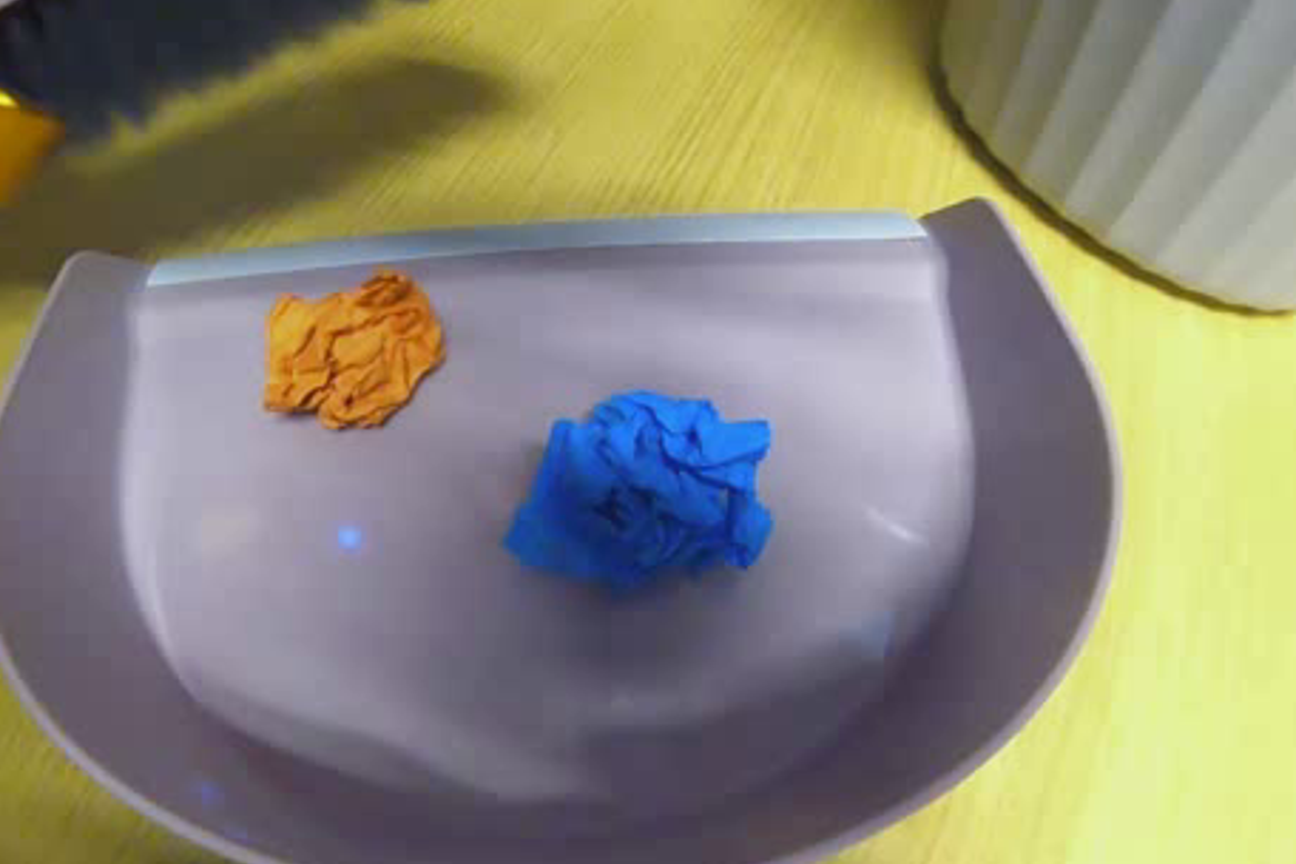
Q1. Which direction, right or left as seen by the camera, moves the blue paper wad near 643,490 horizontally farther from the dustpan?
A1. Right

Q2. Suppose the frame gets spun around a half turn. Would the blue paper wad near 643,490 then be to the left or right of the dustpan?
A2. Left

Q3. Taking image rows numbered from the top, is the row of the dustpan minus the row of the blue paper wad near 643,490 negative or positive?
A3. Positive

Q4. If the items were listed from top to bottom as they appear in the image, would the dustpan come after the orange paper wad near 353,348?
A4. Yes

